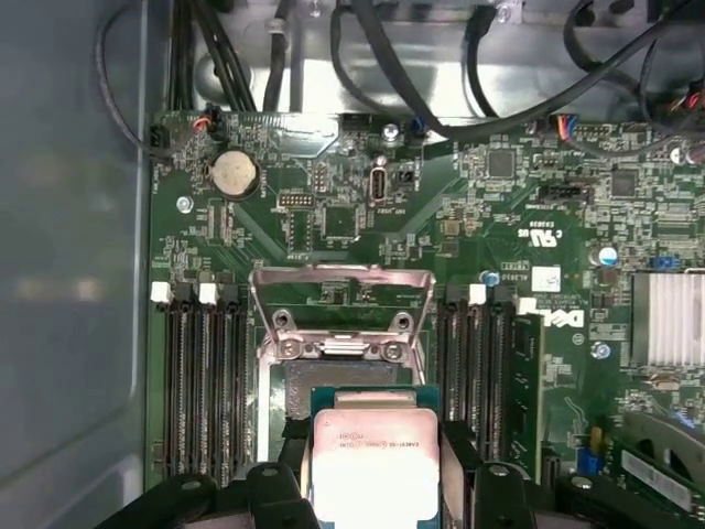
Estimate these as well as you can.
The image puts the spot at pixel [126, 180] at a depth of 19 centimeters.
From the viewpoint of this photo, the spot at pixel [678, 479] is 15 centimeters away.
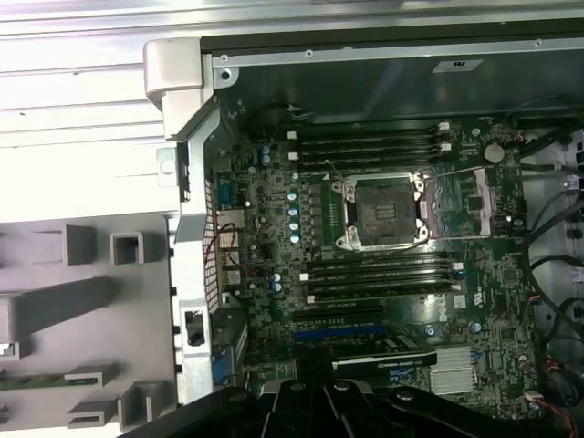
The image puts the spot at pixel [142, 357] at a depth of 36 centimeters.
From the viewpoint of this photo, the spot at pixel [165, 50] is 21 centimeters away.
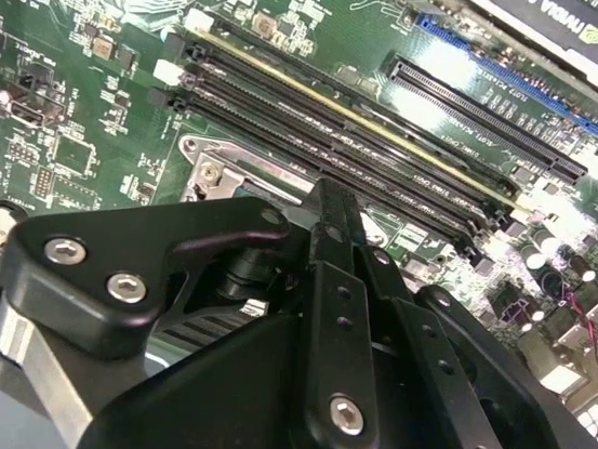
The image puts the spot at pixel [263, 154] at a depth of 19 centimeters.
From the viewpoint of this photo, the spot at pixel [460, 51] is 16 centimeters away.
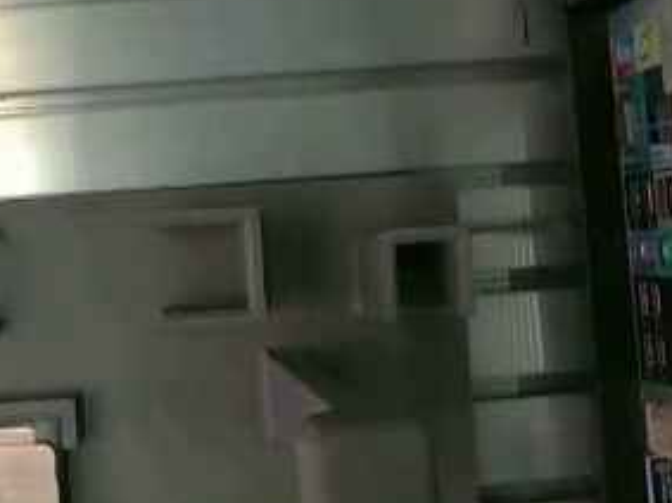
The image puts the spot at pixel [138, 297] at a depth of 33 centimeters.
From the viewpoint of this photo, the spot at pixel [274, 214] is 35 centimeters away.
